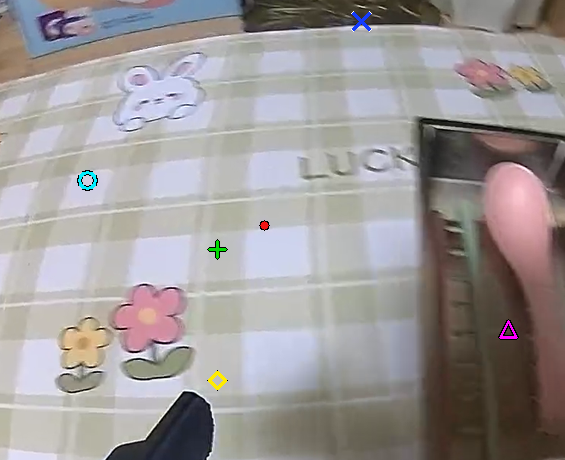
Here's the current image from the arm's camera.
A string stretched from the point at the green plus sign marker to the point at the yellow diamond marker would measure 7.4 cm.
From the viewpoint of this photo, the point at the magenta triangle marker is 20.8 cm away.
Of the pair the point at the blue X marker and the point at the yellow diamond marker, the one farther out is the point at the blue X marker.
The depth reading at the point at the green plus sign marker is 25.8 cm.
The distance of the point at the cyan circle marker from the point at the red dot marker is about 13.7 cm.
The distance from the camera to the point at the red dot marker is 26.4 cm.
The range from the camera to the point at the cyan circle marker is 30.6 cm.
